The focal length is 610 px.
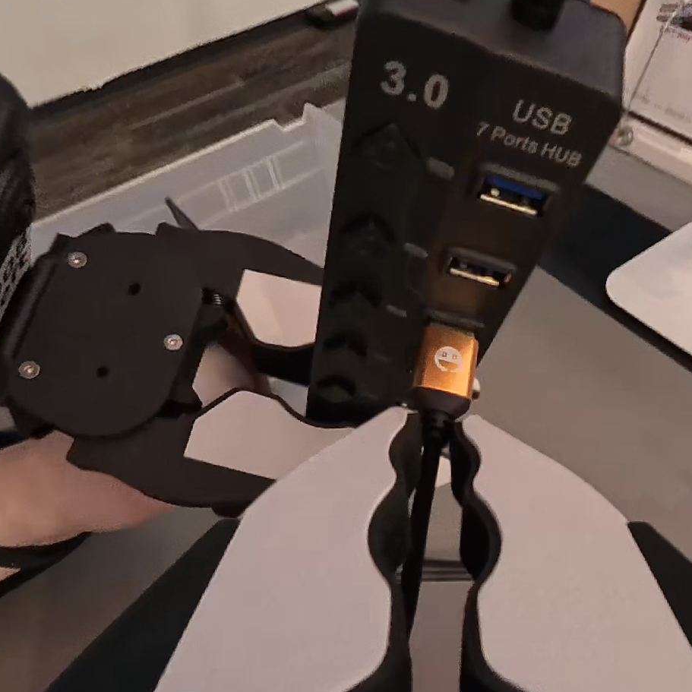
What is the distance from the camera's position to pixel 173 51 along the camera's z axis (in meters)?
2.874

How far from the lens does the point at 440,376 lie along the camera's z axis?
14.2 centimetres

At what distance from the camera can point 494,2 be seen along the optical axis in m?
0.107

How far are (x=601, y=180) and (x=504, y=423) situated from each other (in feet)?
1.023

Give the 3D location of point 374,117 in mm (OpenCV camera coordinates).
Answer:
(7, -39, 118)

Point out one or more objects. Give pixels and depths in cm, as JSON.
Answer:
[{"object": "hub", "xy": [472, 165], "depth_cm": 11.9}, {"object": "orange USB plug", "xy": [444, 367], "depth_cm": 14.3}]

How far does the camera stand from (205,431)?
204 mm

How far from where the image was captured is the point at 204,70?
285.9 cm

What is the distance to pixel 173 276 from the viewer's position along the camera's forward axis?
0.734 feet

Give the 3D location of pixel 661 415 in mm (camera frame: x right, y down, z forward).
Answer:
(224, 49, 397)

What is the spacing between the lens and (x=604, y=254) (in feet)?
1.720

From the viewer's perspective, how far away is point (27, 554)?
0.294m
